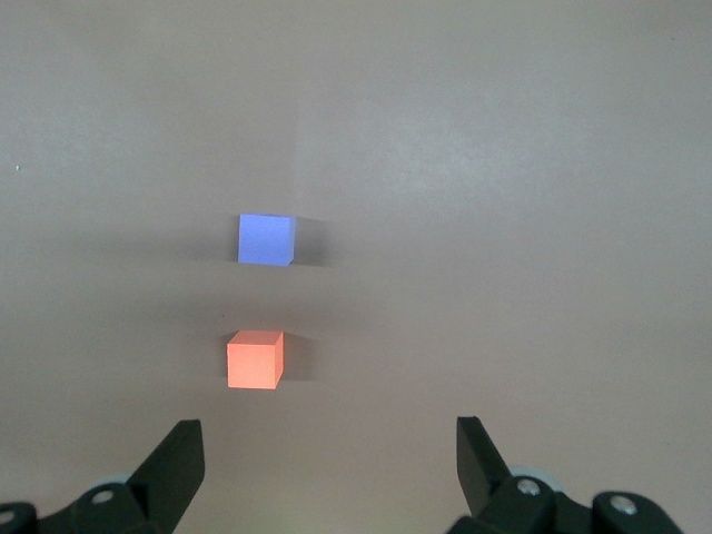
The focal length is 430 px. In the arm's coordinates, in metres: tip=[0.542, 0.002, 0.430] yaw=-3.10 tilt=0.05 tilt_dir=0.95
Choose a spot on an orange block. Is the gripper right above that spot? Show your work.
Orange block: pixel (256, 350)
Where the gripper would land: (357, 263)
Offset right in the image ≈ -0.131 m
Offset up in the image ≈ -0.106 m
Image right, in the arm's axes = (cos(yaw), sin(yaw)) = (cos(-3.10), sin(-3.10)) = (-0.999, -0.042)
Image up, in the arm's axes = (-sin(yaw), cos(yaw)) = (0.042, -0.999)
Move = offset right * image right + offset up * image up = -0.131 * (-0.999, -0.042) + (-0.106) * (0.042, -0.999) = (0.126, 0.111) m
Target = tip + move = (0.542, 0.002) + (0.126, 0.111) = (0.668, 0.113) m
Length of the move = sqrt(0.126^2 + 0.111^2) = 0.168 m
Lined up (within 0.02 m)? 0.168 >= 0.02, so no
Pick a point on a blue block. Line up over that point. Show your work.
Blue block: pixel (265, 234)
Where the gripper would land: (357, 263)
Offset right in the image ≈ -0.111 m
Offset up in the image ≈ 0.046 m
Image right, in the arm's axes = (cos(yaw), sin(yaw)) = (cos(-3.10), sin(-3.10)) = (-0.999, -0.042)
Image up, in the arm's axes = (-sin(yaw), cos(yaw)) = (0.042, -0.999)
Move = offset right * image right + offset up * image up = -0.111 * (-0.999, -0.042) + 0.046 * (0.042, -0.999) = (0.113, -0.041) m
Target = tip + move = (0.542, 0.002) + (0.113, -0.041) = (0.655, -0.039) m
Length of the move = sqrt(0.113^2 + (-0.041)^2) = 0.120 m
Already lined up (within 0.02 m)? 0.120 >= 0.02, so no
